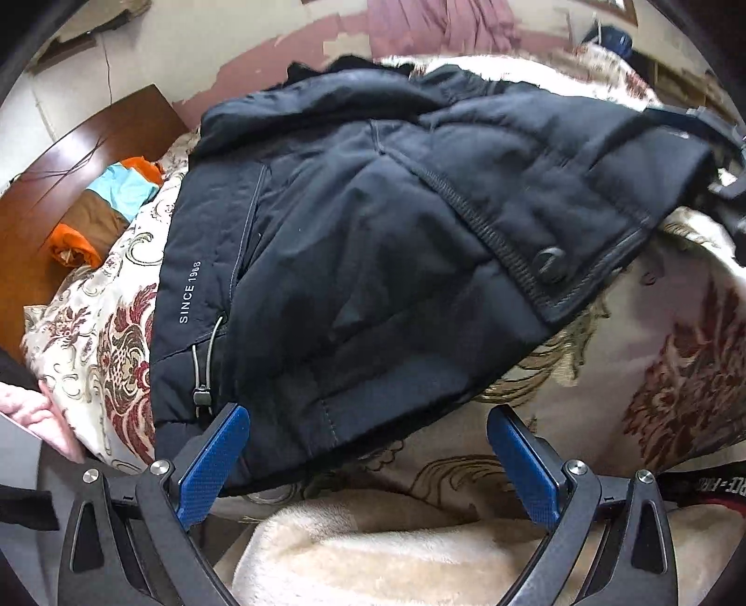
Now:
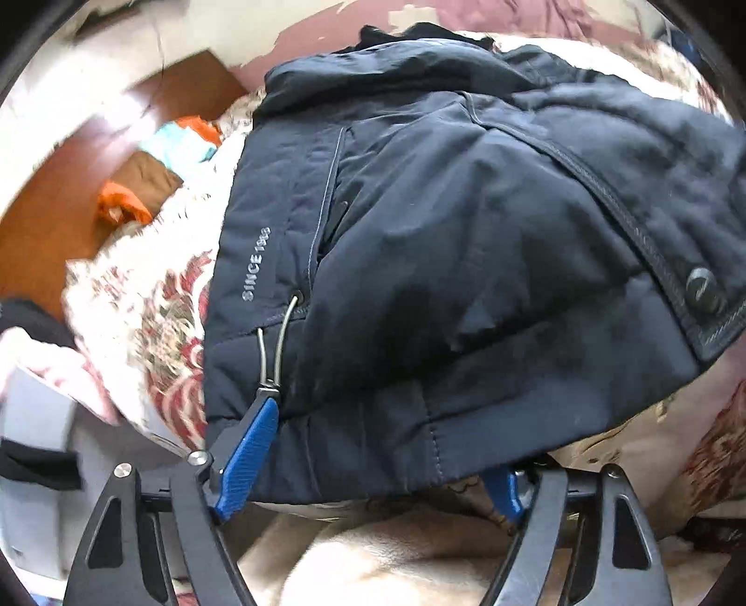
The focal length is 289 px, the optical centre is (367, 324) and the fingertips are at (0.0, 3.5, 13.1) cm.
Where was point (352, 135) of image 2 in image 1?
[270, 173]
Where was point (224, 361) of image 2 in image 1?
[166, 375]
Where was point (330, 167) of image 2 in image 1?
[250, 203]
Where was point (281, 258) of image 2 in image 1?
[209, 286]
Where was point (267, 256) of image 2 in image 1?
[198, 285]
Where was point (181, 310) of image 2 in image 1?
[132, 340]
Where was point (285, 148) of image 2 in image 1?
[214, 188]
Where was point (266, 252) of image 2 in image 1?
[197, 282]
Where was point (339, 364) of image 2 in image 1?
[250, 364]
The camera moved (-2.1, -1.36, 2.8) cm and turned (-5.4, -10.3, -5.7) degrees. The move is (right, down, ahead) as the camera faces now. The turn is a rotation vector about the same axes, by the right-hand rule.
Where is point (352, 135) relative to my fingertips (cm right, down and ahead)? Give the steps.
In image 1: (270, 173)
Lens distortion: too large to triangulate
Depth by eye ≈ 20.8 cm
Right of the camera ≈ -1.3 cm
Down from the camera ≈ -16.2 cm
Offset = (right, down, depth) - fingertips = (-1.3, -16.2, 20.8) - (0.0, 3.5, 13.1) = (-1.3, -19.7, 7.7) cm
Would closing now pinch that exact spot? no
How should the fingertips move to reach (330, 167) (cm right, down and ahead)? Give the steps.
In image 1: (250, 203)
Lens distortion: too large to triangulate
Depth by eye ≈ 19.4 cm
Right of the camera ≈ -2.8 cm
Down from the camera ≈ -12.0 cm
Offset = (right, down, depth) - fingertips = (-2.8, -12.0, 19.4) - (0.0, 3.5, 13.1) = (-2.8, -15.5, 6.3) cm
Would closing now pinch that exact spot? no
